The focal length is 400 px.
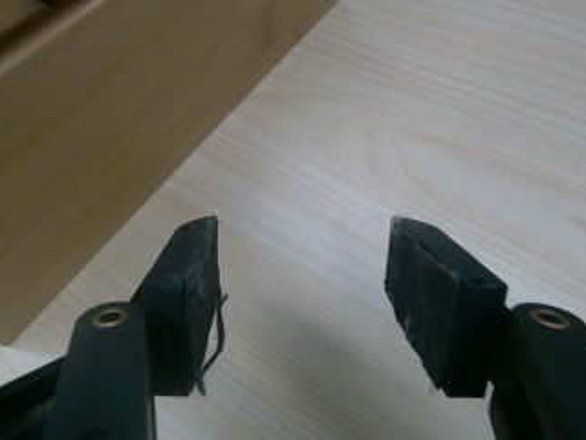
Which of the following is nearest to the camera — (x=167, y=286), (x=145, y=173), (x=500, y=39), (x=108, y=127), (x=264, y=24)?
(x=167, y=286)

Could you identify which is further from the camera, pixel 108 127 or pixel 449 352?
pixel 108 127

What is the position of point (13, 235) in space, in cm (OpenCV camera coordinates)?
(-8.1, 0.5, 11.0)

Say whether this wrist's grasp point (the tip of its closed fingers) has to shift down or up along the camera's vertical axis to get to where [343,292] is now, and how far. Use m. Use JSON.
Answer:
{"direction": "down", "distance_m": 0.018}

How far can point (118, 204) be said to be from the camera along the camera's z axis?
5.63 inches

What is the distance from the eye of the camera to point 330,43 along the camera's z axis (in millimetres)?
203

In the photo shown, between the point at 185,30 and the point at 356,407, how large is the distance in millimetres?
132

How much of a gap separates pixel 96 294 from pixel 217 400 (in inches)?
2.26

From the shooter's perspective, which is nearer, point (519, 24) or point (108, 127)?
point (108, 127)

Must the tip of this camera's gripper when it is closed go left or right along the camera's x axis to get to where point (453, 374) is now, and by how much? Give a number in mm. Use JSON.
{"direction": "right", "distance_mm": 27}

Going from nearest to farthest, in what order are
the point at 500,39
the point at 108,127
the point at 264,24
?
the point at 108,127 → the point at 264,24 → the point at 500,39

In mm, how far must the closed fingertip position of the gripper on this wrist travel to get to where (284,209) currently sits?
43

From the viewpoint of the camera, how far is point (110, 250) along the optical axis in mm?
146

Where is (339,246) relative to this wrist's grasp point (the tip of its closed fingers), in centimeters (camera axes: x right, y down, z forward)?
(1.5, 0.3, 3.4)

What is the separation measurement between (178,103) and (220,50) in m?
0.028

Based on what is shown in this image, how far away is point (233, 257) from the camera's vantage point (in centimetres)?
14.5

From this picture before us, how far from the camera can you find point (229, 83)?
169 millimetres

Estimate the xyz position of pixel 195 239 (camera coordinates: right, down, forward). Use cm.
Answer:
(-2.1, 0.4, 8.6)

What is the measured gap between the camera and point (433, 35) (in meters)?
0.205

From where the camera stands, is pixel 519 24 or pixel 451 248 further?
pixel 519 24

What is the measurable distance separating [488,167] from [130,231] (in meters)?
0.144

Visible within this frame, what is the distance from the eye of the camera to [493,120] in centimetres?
17.7

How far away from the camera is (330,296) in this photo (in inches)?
5.42

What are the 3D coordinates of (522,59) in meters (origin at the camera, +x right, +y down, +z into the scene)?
(0.109, -0.077, 0.196)

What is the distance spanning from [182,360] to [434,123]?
5.87 inches

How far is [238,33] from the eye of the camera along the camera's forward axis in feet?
0.516

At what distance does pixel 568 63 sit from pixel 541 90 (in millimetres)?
25
